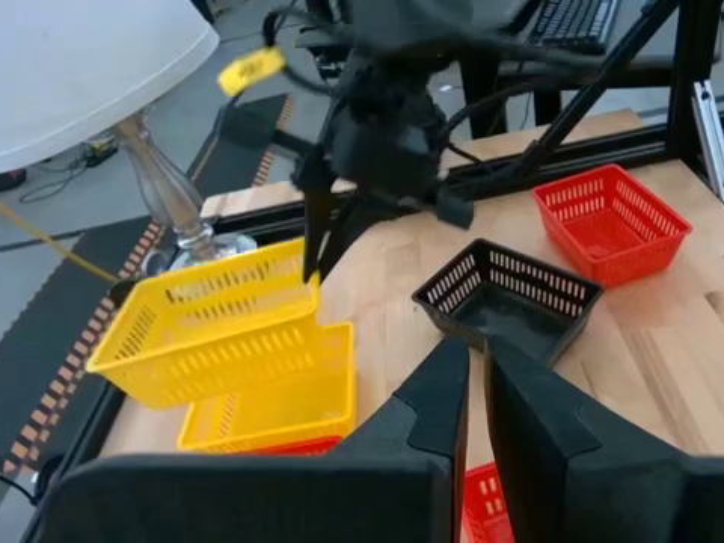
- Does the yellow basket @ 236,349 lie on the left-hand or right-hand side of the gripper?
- left
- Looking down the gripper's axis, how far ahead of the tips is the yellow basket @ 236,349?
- 20.1 cm
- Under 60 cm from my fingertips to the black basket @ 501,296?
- yes
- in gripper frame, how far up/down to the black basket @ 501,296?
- down by 15.0 cm
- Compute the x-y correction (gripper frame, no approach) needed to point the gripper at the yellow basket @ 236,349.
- left by 14.4 cm, then down by 10.6 cm
